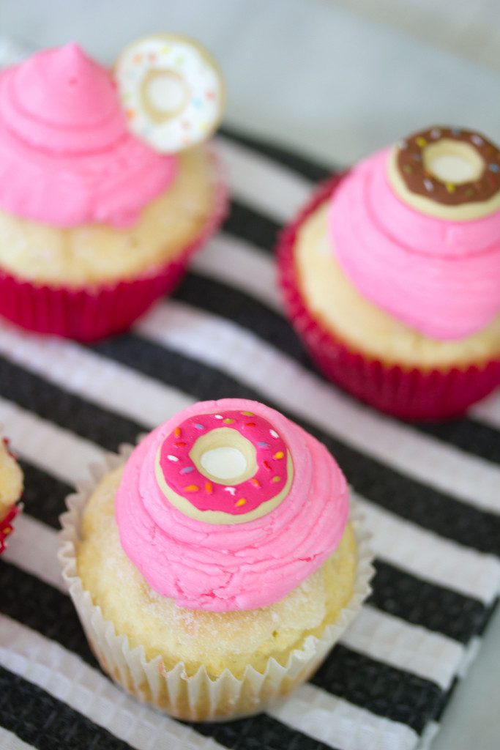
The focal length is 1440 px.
1. What's the range from the camera to the white frosted mini donut located at [170, 91]?
Approximately 39.2 cm.
2. The spot at [91, 192] closer than the pink buttercream frosting located at [241, 545]? (Y/N)
N.
3. Find the distance between the pleated paper liner located at [200, 684] and the camera.
Approximately 31.9 cm.
4. Which is more close to camera, the cupcake located at [214, 560] or the spot at [75, 192]?
The cupcake located at [214, 560].
5. What distance is the fondant donut topper located at [224, 467] from the camera at?
Approximately 31.2 cm.
